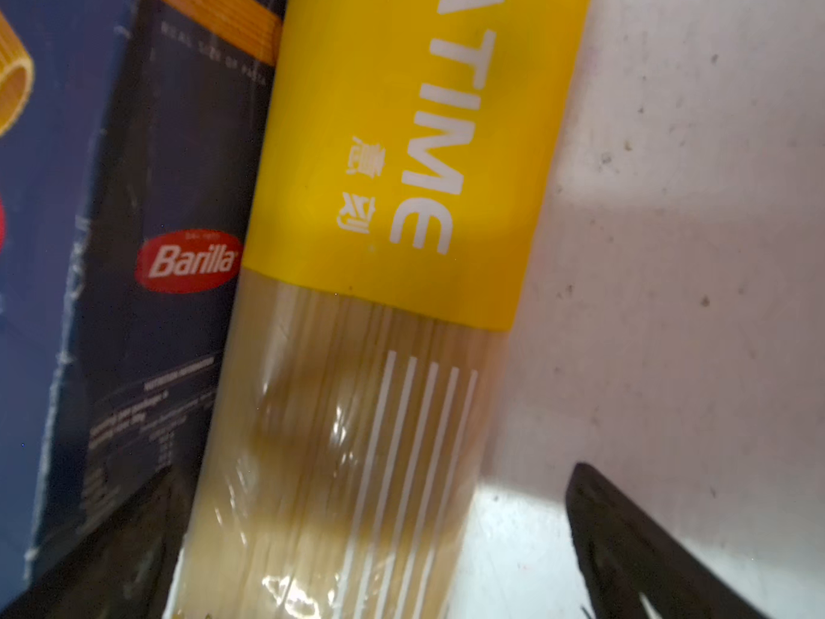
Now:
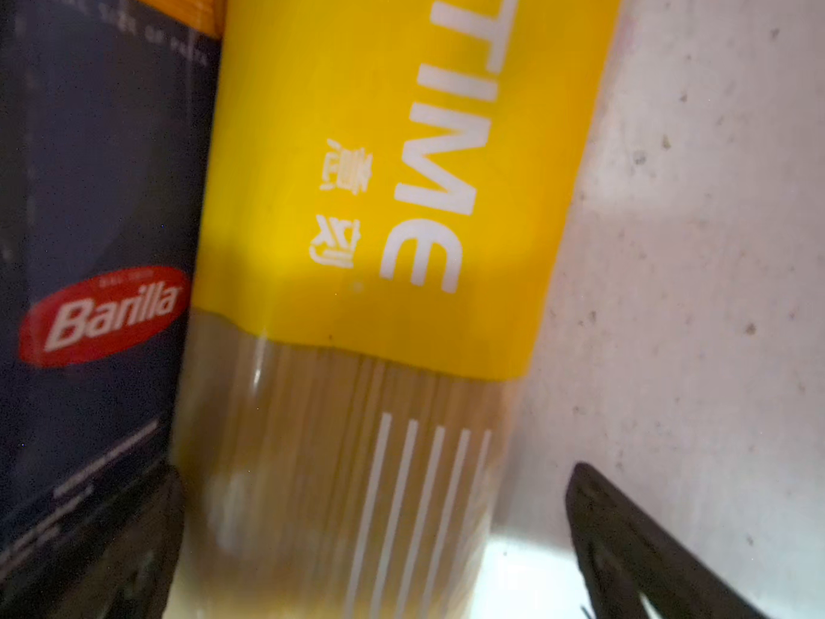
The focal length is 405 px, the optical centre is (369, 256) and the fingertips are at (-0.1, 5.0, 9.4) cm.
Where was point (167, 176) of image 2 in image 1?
[232, 165]
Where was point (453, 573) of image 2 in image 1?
[446, 492]
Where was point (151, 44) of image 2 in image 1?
[229, 69]
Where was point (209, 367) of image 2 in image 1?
[252, 313]
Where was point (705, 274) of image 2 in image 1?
[664, 254]
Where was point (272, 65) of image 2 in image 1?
[313, 84]
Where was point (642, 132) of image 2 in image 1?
[607, 137]
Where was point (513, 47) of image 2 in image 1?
[492, 70]
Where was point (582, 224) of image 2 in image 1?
[559, 211]
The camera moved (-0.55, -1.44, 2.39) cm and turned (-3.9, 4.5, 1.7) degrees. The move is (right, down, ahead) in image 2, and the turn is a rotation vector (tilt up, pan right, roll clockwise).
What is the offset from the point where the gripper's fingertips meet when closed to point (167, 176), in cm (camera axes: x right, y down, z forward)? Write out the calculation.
Match in image 1: (232, 165)
Lens distortion: small, but non-square pixels can throw off triangulation
Estimated depth ≈ 8.4 cm
Right of the camera = (x - centre x) · depth / focal length = (167 - 369) · 8.4 / 405 = -4.2 cm
Down from the camera = (y - centre y) · depth / focal length = (176 - 256) · 8.4 / 405 = -1.7 cm
From the fingertips = (right, down, depth) - fingertips = (-4.2, -1.7, 8.4) - (-0.1, 5.0, 9.4) = (-4.1, -6.7, -1.0) cm
Would closing now pinch that exact spot? no
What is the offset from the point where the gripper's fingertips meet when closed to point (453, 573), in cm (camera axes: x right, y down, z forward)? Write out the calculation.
Match in image 1: (446, 492)
Lens distortion: small
With the camera's turn undone = (446, 492) rotated by (3.9, -4.5, -1.7) degrees = (418, 452)
Parallax in y = 452 - 573 = -121 px
Pixels from centre = 452 - 256 = 196 px
Depth = (focal length · move down - pixels from centre · move ahead) / parallax = (405 · (-1.44) - 196 · 2.39) / (-121) = (-583.2 - 468.44) / (-121) = -1051.64 / (-121) = 8.7 cm
Right of the camera ≈ 1.8 cm
Down from the camera ≈ 6.4 cm
From the fingertips = (right, down, depth) - fingertips = (1.8, 6.4, 8.7) - (-0.1, 5.0, 9.4) = (1.9, 1.4, -0.7) cm
Would closing now pinch that exact spot? yes
